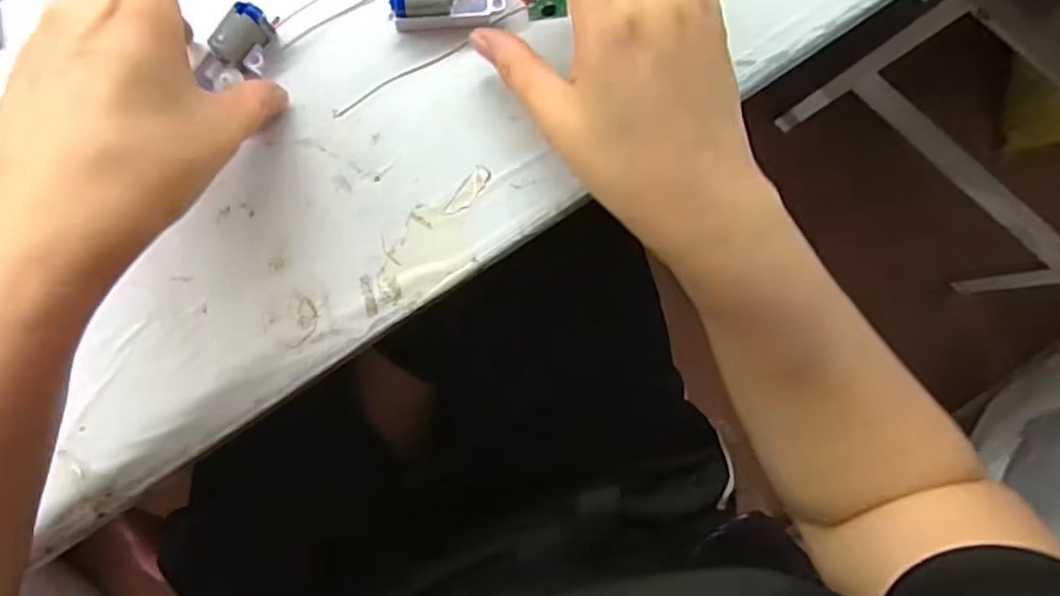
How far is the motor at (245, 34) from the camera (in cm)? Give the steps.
Edge pixels: (262, 11), (221, 62)
Actual span ≈ 3.0 cm
Span in pixels = sqrt((262 - 221)^2 + (62 - 11)^2) = 65 px
Focal length ≈ 640 px
Depth = focal length * actual span / span in pixels = 640 * 3.0 / 65 = 29.5 cm
